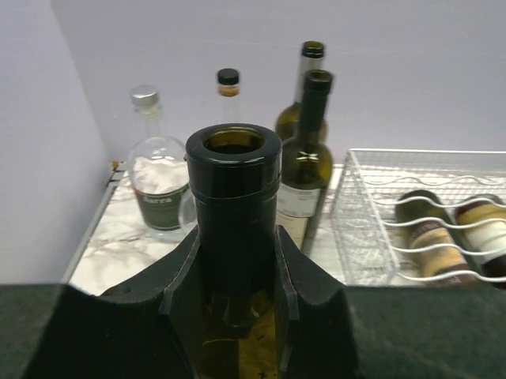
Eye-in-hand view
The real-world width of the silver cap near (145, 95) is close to 1.2 inches.
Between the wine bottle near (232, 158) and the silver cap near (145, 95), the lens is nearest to the wine bottle.
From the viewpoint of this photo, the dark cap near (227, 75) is 14.7 inches away.
